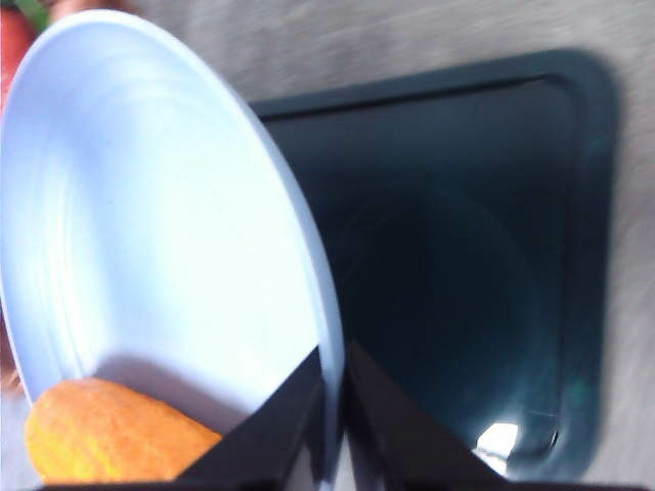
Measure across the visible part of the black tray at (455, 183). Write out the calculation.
Real size: about 15.2 cm
Opposite edges: (430, 73), (492, 422)
Apparent size = sqrt((492 - 430)^2 + (422 - 73)^2) = 354 px
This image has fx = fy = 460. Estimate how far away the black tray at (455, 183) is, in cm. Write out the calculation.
Distance = focal length * real size / apparent size = 460 * 15.2 / 354 = 19.8 cm
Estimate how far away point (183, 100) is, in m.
0.154
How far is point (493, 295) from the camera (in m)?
0.186
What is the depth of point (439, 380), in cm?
19.3
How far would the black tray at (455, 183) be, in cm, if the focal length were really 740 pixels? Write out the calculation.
Distance = focal length * real size / apparent size = 740 * 15.2 / 354 = 31.8 cm
